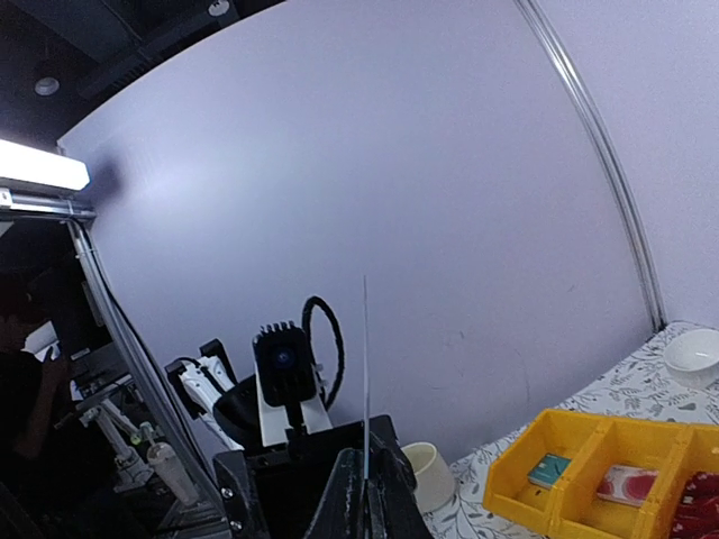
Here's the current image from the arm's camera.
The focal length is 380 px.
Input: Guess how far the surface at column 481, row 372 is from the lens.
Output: 0.686 m
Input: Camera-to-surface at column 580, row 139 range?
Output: 0.664 m
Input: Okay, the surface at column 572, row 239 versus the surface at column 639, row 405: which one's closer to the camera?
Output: The surface at column 639, row 405
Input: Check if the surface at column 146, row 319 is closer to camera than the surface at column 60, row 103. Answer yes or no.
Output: Yes
